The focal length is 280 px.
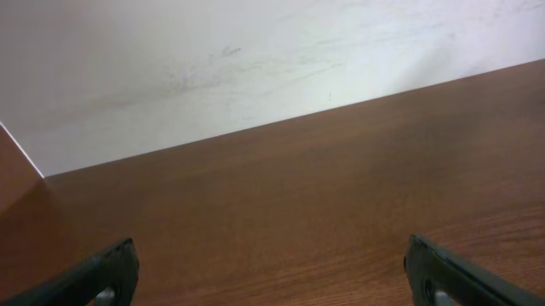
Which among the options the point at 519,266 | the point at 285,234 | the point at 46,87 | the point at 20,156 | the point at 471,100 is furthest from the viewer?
the point at 20,156

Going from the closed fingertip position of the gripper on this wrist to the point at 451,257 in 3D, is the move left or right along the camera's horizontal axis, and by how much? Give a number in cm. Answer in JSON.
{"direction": "right", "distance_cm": 4.9}

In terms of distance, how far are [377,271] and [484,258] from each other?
98 mm

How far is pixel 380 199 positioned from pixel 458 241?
9.6 cm

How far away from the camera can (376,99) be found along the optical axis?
2.019ft

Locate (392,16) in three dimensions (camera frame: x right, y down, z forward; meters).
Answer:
(0.235, -0.272, 0.542)

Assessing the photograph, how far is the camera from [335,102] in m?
0.622

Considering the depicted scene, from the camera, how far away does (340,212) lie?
347mm

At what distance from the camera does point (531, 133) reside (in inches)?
15.57

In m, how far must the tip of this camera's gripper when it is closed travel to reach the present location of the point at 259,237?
0.256

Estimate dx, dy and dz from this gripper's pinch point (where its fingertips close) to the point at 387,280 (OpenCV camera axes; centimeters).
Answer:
(10.7, 8.6, 16.2)

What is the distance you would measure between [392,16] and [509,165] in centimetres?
35.1

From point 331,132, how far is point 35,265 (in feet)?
1.687

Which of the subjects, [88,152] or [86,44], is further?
[88,152]

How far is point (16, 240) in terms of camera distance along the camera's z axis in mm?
458

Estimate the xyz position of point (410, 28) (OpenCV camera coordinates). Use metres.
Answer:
(0.277, -0.254, 0.555)

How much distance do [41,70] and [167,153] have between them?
292 millimetres

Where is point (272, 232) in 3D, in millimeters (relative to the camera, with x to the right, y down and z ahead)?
(-2, 98, 344)

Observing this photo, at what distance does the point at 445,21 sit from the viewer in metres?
0.552

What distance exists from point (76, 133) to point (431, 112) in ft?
2.462

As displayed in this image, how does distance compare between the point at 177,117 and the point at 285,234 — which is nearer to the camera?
the point at 285,234

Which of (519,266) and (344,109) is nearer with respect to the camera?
(519,266)

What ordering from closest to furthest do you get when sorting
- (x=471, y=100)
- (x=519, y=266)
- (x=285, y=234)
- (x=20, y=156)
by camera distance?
(x=519, y=266) < (x=285, y=234) < (x=471, y=100) < (x=20, y=156)

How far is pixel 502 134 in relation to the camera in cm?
40.9

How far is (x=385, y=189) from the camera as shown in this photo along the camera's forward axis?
364 mm

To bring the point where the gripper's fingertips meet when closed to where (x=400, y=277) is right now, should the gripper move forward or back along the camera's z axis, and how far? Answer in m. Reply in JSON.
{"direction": "forward", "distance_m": 0.162}

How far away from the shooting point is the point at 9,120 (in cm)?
59.6
